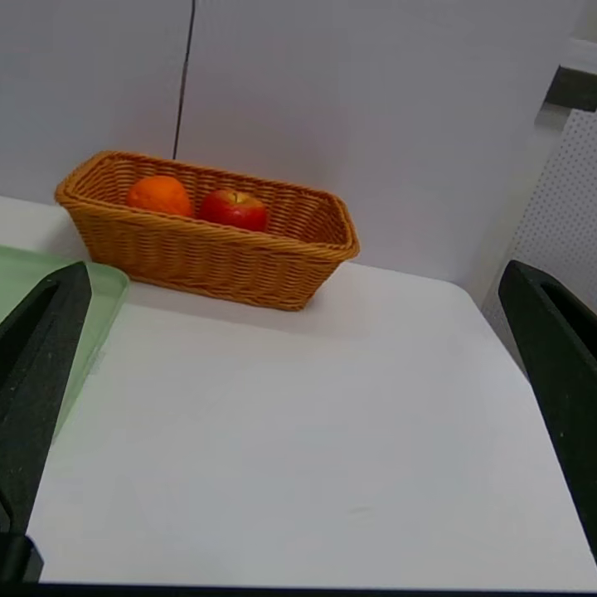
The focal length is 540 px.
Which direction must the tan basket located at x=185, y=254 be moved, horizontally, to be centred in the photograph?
Right

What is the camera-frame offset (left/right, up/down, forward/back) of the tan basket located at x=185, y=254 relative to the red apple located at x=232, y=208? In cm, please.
Left 4.4 cm, down 5.2 cm and back 4.6 cm

